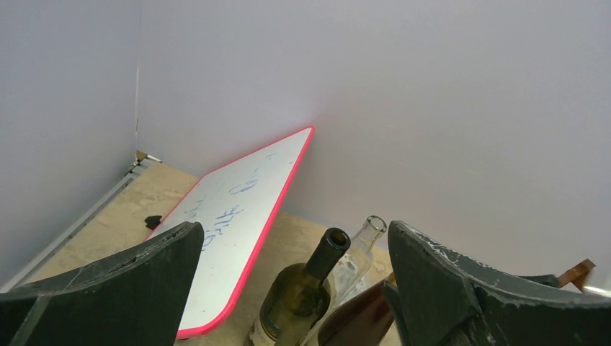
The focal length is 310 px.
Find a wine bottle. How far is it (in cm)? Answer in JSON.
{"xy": [297, 299], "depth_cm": 35.6}
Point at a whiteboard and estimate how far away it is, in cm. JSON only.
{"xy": [232, 202], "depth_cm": 45.7}
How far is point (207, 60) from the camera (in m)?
0.560
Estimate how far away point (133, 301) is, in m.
0.091
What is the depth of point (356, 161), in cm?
62.5
